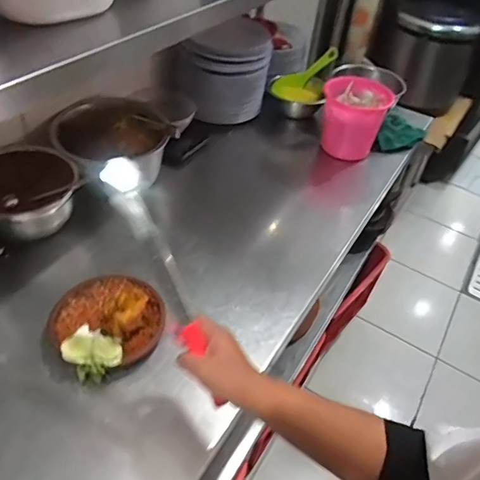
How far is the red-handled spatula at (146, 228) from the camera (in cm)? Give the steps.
Endpoints: (112, 158), (196, 356)
Physical span ≈ 23.7 cm
Apparent span = √((196 − 112)² + (356 − 158)²) = 215 px
Focal length ≈ 460 px
Depth = focal length × physical span / apparent span = 460 × 23.7 / 215 = 50.7 cm
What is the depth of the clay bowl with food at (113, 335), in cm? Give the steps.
Endpoints: (60, 355), (156, 291)
Physical span ≈ 17.1 cm
Apparent span = √((156 − 60)² + (355 − 291)²) = 115 px
Depth = focal length × physical span / apparent span = 460 × 17.1 / 115 = 68.4 cm
